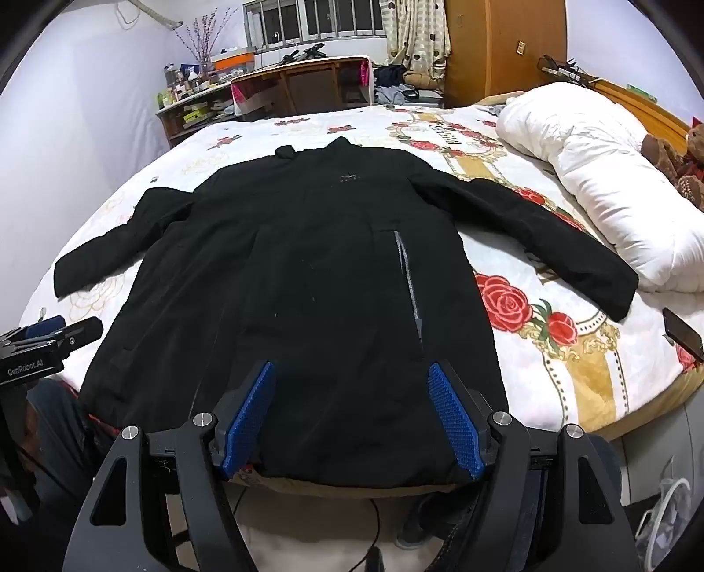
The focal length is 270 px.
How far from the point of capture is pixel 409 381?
0.219 m

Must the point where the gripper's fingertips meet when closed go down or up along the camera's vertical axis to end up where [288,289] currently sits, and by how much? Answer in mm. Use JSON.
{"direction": "up", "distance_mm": 43}

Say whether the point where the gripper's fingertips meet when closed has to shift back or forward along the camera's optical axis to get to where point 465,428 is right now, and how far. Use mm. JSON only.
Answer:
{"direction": "back", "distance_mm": 58}

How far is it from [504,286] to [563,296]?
0.100 meters

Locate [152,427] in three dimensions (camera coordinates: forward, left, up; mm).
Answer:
(186, 190, -126)

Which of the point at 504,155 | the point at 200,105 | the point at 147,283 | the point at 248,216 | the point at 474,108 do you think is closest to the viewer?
the point at 147,283

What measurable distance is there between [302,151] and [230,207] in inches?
9.99

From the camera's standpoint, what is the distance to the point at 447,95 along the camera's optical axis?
1.462 metres

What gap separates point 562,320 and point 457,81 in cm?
182.2

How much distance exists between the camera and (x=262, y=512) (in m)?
0.423

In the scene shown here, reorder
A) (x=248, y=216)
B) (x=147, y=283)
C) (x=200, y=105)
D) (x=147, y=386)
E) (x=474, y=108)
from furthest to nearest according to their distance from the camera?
(x=200, y=105) > (x=474, y=108) > (x=248, y=216) > (x=147, y=283) > (x=147, y=386)

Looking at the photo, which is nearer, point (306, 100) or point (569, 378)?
point (569, 378)

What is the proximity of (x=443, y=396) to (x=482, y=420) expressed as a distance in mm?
25

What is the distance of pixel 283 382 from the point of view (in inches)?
8.66

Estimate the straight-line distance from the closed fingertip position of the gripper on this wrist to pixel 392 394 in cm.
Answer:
10.0

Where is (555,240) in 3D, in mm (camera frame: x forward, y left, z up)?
(317, -307, 83)

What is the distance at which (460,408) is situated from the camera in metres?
0.078

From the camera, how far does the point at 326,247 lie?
0.320 metres

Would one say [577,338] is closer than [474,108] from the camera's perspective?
Yes

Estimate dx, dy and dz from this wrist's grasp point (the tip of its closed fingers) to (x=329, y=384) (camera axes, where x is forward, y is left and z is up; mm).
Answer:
(90, 19, -37)

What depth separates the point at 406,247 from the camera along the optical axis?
0.312 m

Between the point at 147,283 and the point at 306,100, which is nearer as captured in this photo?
the point at 147,283

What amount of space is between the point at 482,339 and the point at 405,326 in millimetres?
76

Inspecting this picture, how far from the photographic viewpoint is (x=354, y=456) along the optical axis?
7.23 inches

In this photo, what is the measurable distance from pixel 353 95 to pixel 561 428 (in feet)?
6.383

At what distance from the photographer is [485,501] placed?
44mm

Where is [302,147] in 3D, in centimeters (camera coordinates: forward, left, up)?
(72.6, 14.5, 44.8)
